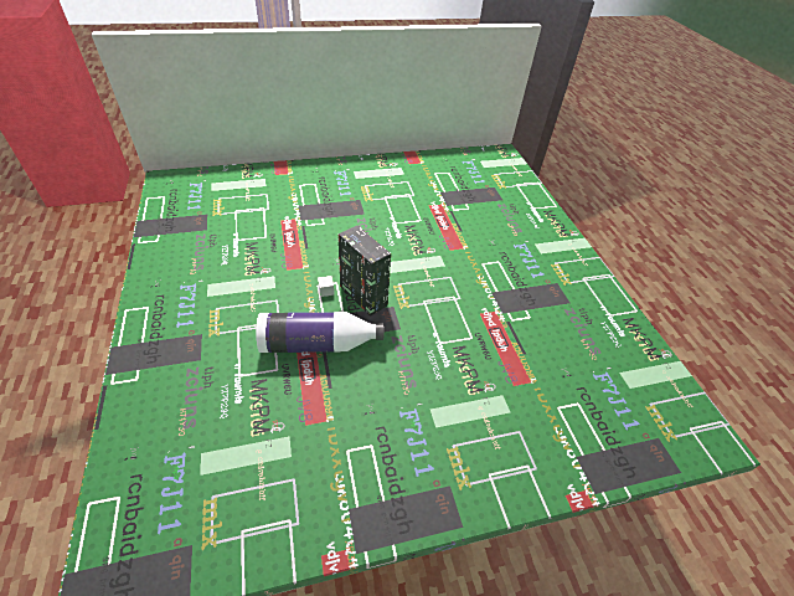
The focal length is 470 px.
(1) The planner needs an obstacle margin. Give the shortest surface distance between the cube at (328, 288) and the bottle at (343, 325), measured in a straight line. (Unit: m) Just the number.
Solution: 0.080
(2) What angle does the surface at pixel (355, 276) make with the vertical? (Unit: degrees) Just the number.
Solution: 0
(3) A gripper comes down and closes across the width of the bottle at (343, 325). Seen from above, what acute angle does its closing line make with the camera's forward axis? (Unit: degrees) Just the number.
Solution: 3
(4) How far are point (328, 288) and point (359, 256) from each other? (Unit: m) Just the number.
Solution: 0.126
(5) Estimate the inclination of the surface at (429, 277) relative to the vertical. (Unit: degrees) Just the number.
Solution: 90
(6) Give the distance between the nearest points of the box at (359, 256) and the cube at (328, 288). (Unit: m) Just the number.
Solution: 0.015
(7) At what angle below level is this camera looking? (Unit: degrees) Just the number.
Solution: 47
